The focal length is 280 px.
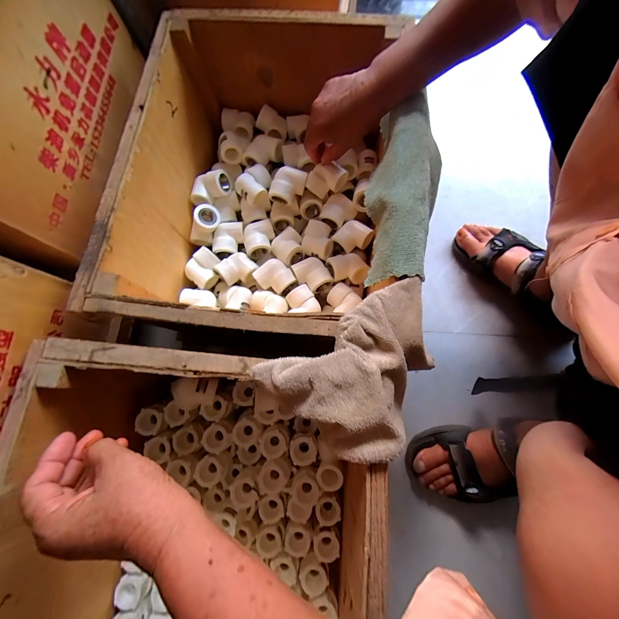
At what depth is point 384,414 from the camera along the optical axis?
0.228m

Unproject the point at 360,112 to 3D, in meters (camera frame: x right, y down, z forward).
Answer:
(0.059, -0.231, 0.322)

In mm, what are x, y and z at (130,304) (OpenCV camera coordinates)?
(-179, -6, 283)

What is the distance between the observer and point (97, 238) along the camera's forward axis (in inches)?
11.90

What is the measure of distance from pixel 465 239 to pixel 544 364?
10.06 inches

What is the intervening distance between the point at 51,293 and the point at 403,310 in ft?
1.235

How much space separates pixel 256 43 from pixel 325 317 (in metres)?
0.438

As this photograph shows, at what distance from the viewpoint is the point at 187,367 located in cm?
26.2

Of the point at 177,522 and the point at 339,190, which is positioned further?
the point at 339,190

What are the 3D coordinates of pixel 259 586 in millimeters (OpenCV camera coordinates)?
(-28, 155, 162)

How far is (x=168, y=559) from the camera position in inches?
6.57

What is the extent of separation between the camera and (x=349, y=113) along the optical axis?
323 mm

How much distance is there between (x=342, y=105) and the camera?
32.4 centimetres

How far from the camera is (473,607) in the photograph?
0.145 meters

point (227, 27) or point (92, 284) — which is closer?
point (92, 284)

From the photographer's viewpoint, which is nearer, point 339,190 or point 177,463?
point 177,463

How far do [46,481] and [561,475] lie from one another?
1.072 ft

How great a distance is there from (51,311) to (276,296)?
0.880 ft

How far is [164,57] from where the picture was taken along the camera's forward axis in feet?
1.257

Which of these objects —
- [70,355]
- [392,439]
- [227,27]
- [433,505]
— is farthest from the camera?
[433,505]

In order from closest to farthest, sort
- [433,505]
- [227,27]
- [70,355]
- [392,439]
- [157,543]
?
[157,543] → [392,439] → [70,355] → [227,27] → [433,505]

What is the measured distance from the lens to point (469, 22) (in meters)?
0.274

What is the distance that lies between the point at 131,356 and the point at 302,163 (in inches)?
14.42
